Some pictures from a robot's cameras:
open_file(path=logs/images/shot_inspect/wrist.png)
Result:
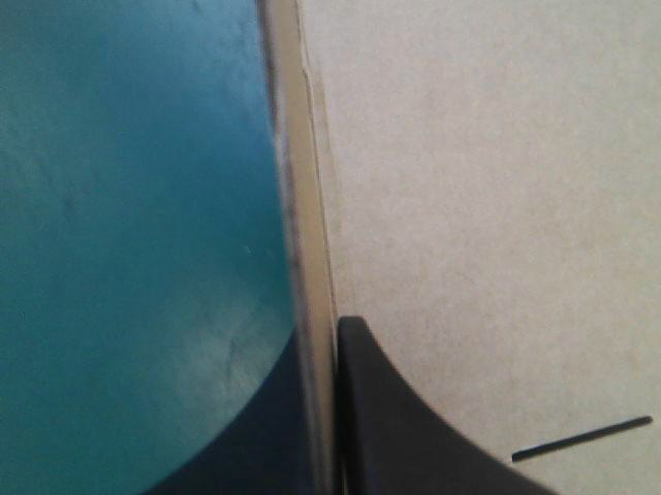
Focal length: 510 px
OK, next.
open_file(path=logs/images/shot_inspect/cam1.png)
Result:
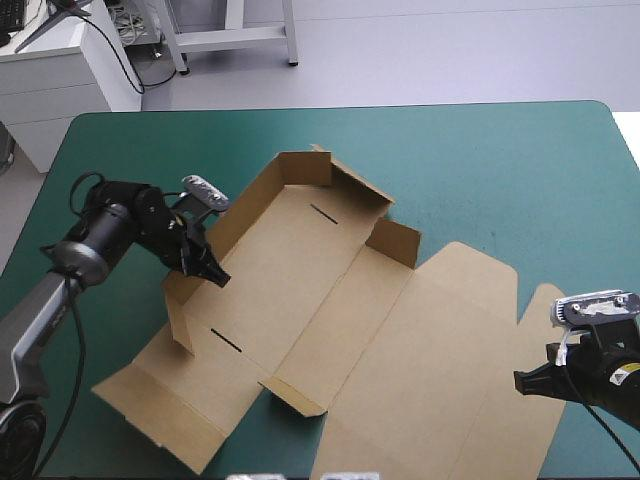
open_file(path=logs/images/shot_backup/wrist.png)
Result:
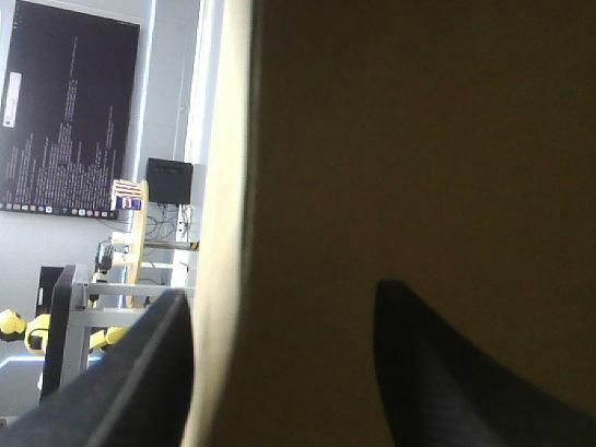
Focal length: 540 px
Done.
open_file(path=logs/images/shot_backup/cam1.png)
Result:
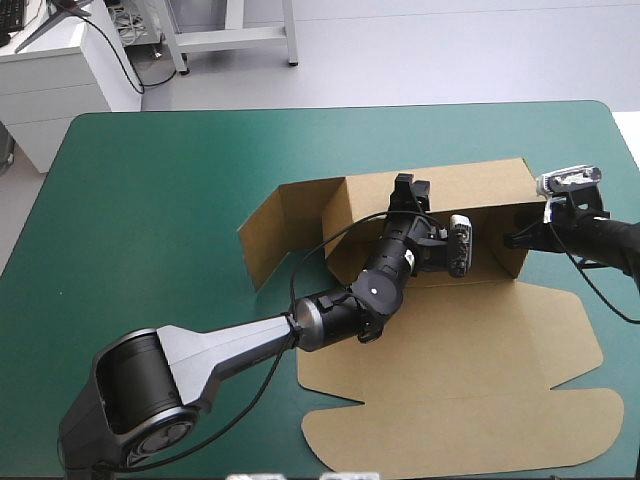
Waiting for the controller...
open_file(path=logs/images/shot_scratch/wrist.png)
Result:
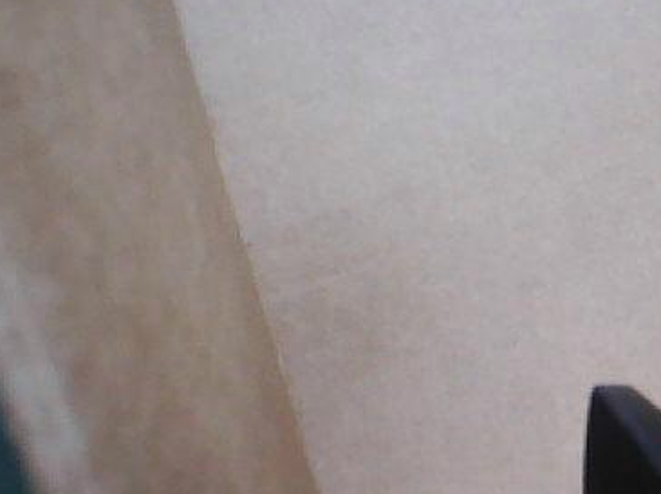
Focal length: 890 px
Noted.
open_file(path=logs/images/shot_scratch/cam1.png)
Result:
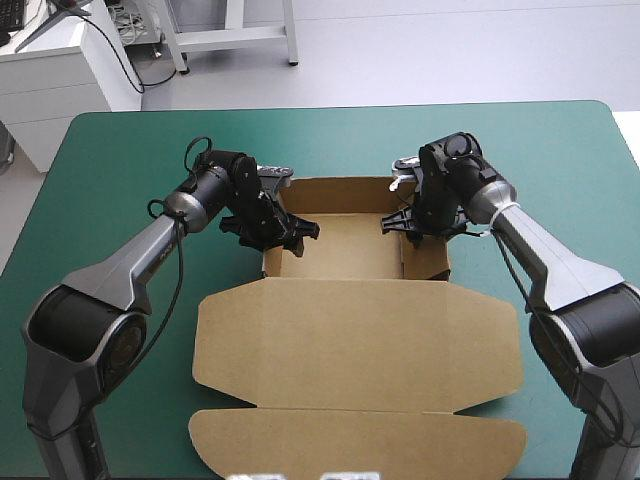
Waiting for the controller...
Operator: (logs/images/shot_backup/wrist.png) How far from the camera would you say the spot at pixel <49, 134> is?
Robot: 5.145 meters.
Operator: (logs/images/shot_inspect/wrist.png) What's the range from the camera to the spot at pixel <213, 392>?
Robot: It's about 0.220 meters away.
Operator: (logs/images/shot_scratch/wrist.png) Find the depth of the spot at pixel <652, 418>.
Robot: Approximately 0.103 meters.
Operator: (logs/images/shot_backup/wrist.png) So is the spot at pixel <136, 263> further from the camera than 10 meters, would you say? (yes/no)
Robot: No.
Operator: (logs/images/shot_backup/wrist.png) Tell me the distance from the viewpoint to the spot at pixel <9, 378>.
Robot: Close to 5.047 meters.
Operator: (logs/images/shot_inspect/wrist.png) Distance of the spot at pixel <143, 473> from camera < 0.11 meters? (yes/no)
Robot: No.
